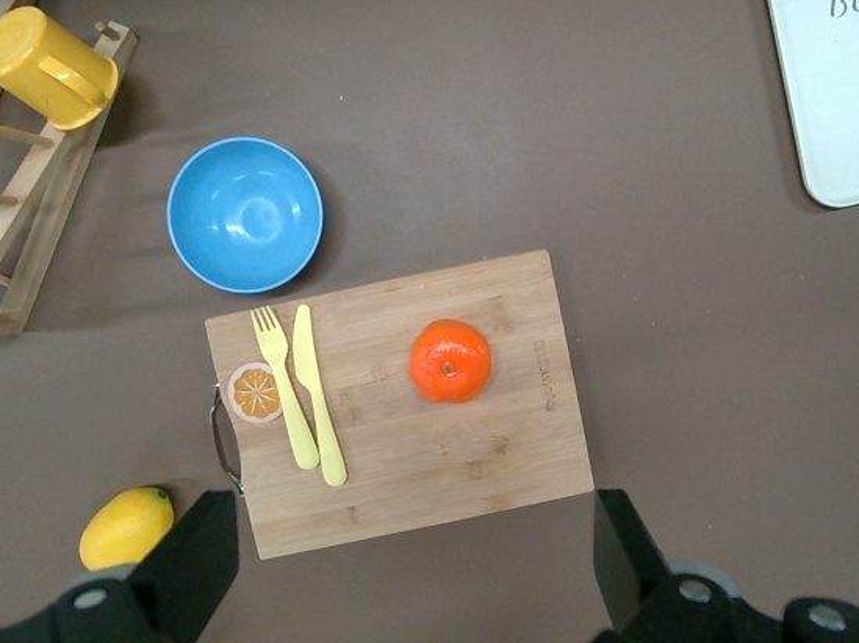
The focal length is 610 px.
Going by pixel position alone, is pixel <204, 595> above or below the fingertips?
below
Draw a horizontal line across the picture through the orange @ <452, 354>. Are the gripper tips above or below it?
below
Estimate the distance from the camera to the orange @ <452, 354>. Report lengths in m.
0.513
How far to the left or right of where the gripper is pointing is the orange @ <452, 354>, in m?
0.007 to the right
